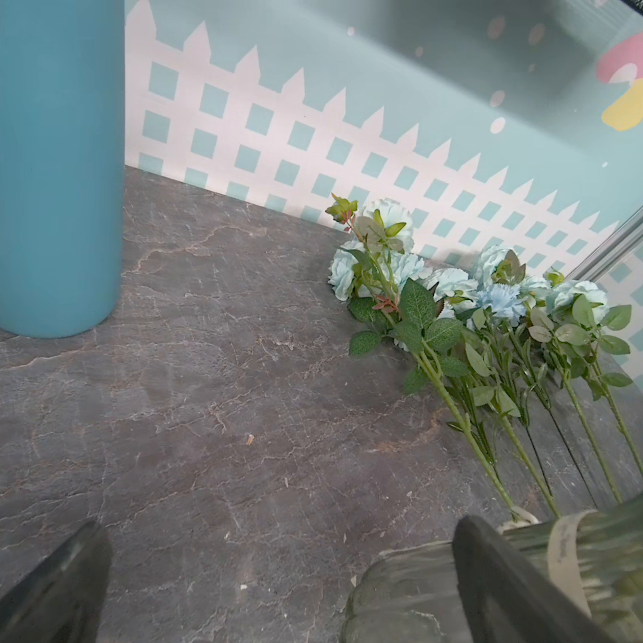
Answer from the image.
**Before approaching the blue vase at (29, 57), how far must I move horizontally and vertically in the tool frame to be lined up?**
Left by 4.2 inches, up by 4.4 inches.

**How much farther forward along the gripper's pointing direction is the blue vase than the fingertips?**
5.1 inches.

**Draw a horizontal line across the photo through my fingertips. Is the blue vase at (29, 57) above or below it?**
Above.

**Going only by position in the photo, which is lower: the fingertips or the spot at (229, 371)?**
The fingertips.

